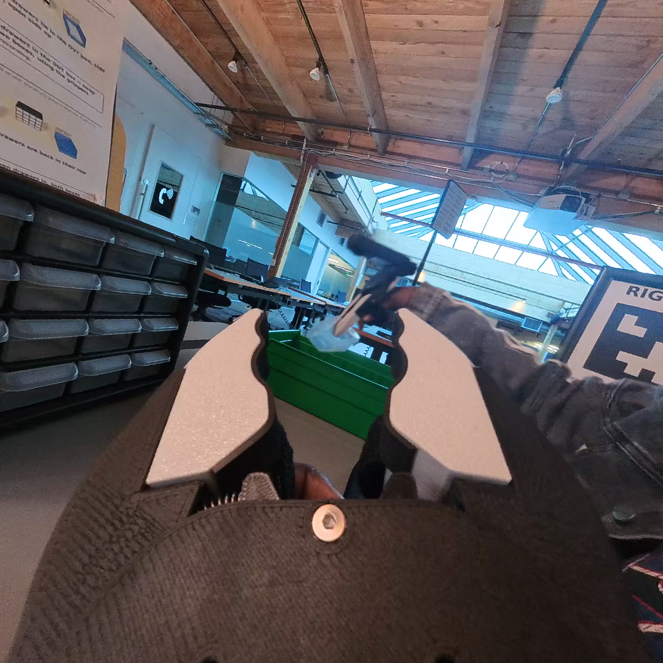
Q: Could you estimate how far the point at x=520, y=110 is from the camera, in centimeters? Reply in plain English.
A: The distance between the lens and the point at x=520, y=110 is 298.4 cm.
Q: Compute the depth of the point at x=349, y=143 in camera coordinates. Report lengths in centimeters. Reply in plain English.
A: The distance between the lens and the point at x=349, y=143 is 444.7 cm.
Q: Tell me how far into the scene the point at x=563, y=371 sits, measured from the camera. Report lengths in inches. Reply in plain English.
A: Measured from the camera, the point at x=563, y=371 is 15.6 in away.
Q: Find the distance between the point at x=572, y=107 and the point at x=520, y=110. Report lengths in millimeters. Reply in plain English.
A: The Euclidean distance from the point at x=572, y=107 to the point at x=520, y=110 measures 446 mm.
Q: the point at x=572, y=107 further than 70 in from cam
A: Yes.
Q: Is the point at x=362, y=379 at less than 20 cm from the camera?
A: No.
